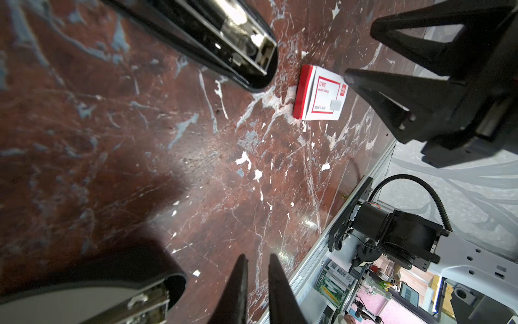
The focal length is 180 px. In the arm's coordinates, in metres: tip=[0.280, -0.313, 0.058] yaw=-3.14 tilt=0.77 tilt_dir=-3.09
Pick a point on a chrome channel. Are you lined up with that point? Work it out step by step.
Chrome channel: pixel (224, 36)
Spot straight below the gripper: (207, 217)
Gap right in the picture ≈ -0.001 m
Gap up in the picture ≈ 0.096 m
Picture right, in the arm's axes = (cos(yaw), sin(yaw)) = (cos(-3.14), sin(-3.14)) = (-1.000, -0.002)
Picture up, in the arm's axes = (-sin(yaw), cos(yaw)) = (0.002, -1.000)
Move = gap right × picture right + gap up × picture up = -0.001 × (-1.000, -0.002) + 0.096 × (0.002, -1.000) = (0.001, -0.096) m
New position = tip + move = (0.280, -0.313) + (0.001, -0.096) = (0.281, -0.409) m
Distance to move = √(0.001² + (-0.096)²) = 0.096 m
Lined up (within 0.02 m)? 0.096 ≥ 0.02, so no
